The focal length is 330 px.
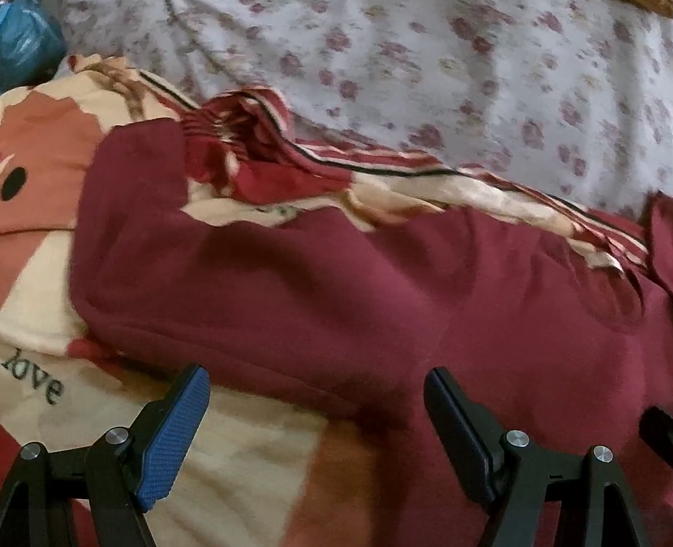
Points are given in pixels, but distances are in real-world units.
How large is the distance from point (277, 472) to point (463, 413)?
8.9cm

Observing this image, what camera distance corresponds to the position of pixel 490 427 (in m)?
0.076

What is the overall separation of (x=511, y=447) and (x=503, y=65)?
0.342 metres

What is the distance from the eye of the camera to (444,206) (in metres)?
0.291

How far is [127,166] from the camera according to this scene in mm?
232

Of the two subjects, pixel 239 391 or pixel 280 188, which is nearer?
pixel 239 391

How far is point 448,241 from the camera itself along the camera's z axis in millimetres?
222

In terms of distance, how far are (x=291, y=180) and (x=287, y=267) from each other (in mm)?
138

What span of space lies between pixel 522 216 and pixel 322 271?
0.212 meters

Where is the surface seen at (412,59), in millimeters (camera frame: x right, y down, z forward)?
(80, -217, 278)

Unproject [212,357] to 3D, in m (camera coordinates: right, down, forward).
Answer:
(-0.061, 0.041, 0.151)

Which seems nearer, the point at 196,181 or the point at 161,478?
the point at 161,478

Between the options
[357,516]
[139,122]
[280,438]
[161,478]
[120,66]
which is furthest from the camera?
[120,66]

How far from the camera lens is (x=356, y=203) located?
0.275m

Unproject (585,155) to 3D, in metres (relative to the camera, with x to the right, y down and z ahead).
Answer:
(0.271, -0.130, 0.265)

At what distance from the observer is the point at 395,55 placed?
11.03 inches

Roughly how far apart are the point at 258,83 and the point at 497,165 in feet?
0.858

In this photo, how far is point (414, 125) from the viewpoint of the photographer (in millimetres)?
300

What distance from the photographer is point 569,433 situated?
0.126 metres

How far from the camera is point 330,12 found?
0.919 ft

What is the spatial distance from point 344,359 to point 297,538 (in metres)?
0.087

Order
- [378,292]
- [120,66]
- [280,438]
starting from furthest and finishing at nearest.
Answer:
[120,66] → [378,292] → [280,438]
